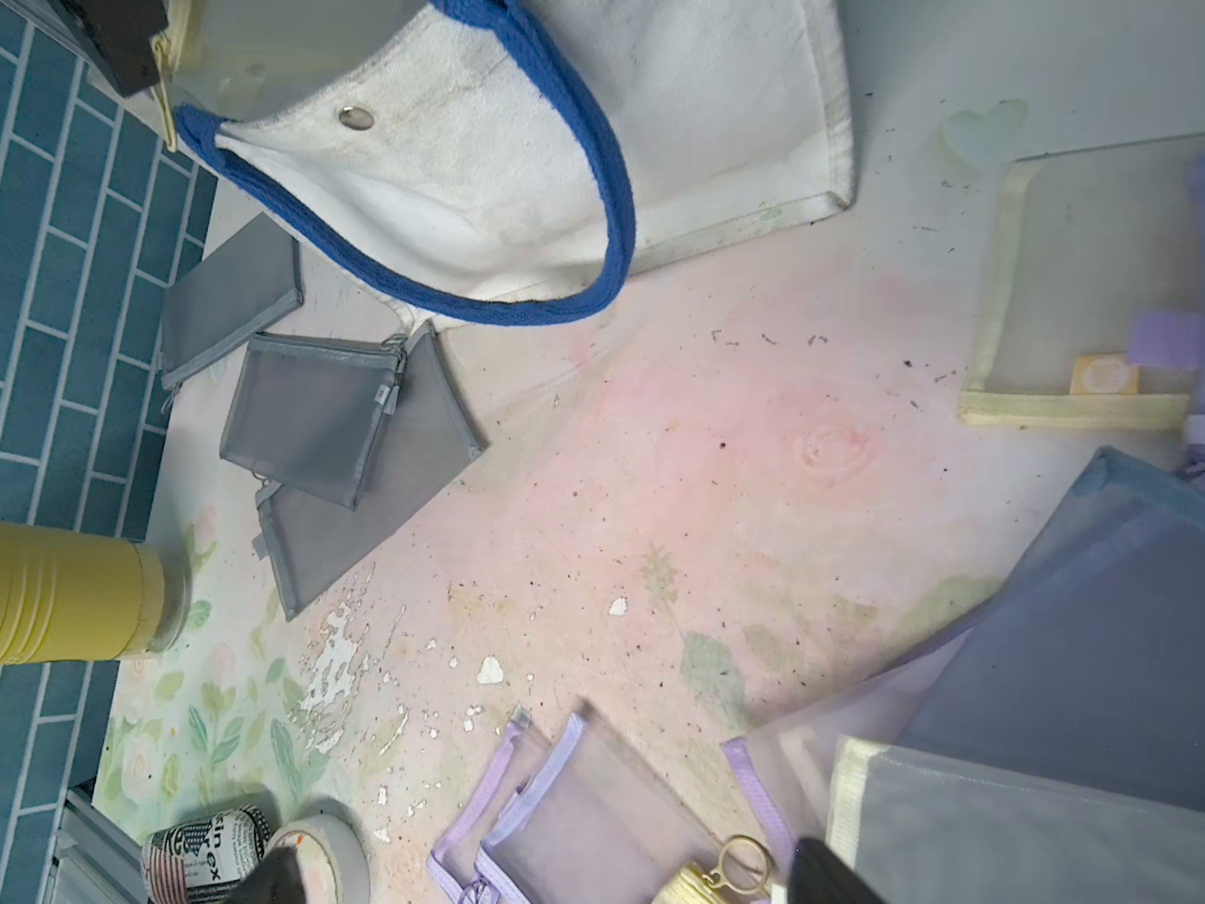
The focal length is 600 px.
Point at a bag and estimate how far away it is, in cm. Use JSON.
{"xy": [678, 81], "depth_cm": 24.1}
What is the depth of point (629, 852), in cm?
33.1
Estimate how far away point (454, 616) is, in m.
0.423
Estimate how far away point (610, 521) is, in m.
0.371
